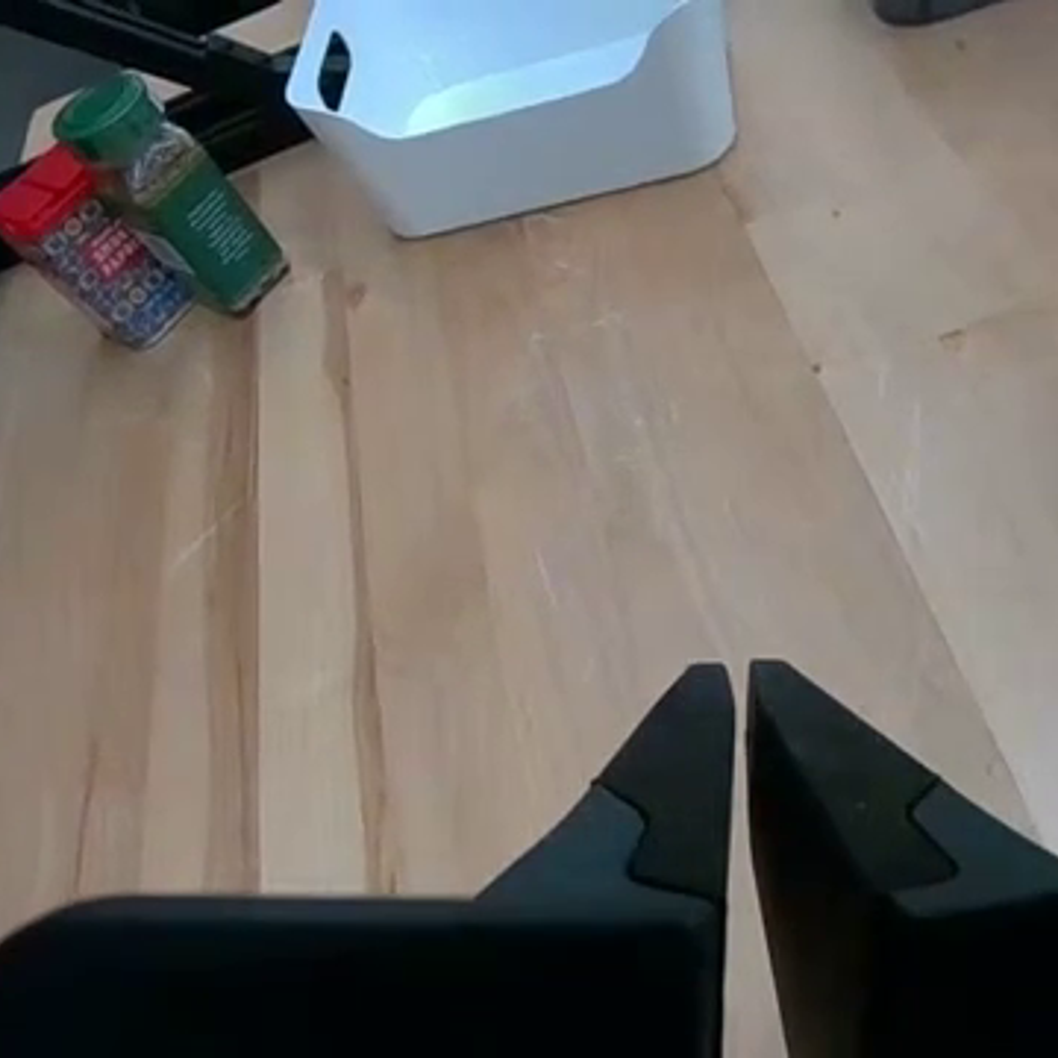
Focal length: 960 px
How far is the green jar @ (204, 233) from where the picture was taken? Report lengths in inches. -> 17.6 in
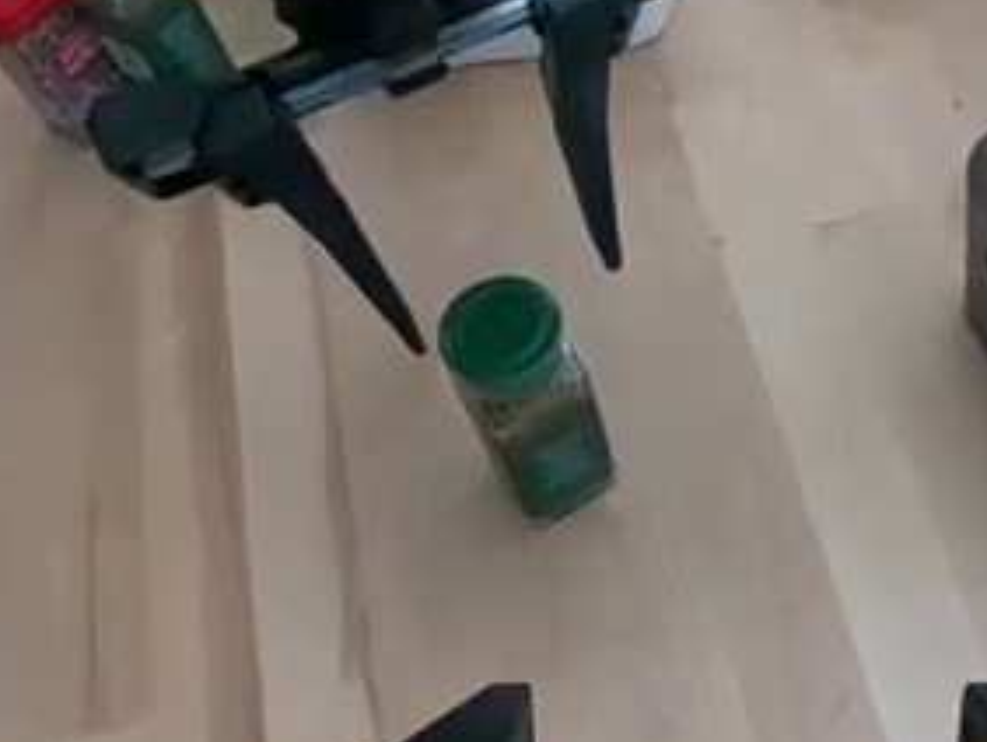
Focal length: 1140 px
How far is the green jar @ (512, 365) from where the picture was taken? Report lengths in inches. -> 15.2 in
